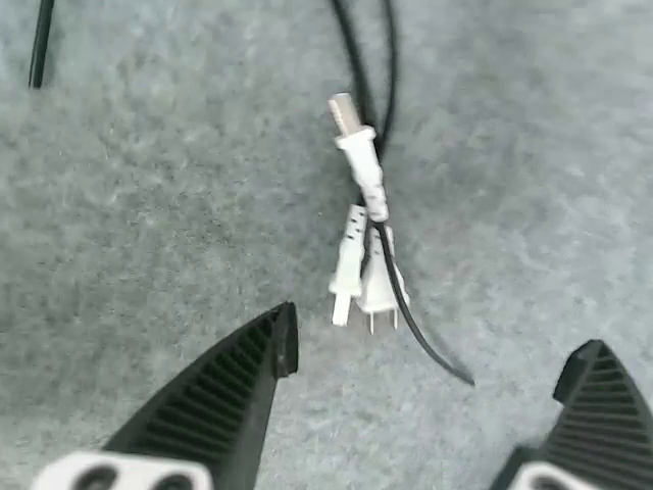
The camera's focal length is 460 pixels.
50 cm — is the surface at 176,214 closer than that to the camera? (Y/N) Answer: Y
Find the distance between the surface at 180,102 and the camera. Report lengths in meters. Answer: 0.178 m
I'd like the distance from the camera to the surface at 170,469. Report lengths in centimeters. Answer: 7.3 cm
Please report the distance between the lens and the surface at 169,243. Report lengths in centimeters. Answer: 19.3 cm
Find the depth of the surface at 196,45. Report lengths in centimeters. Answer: 17.4 cm
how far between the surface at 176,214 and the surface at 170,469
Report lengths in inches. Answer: 5.2 in
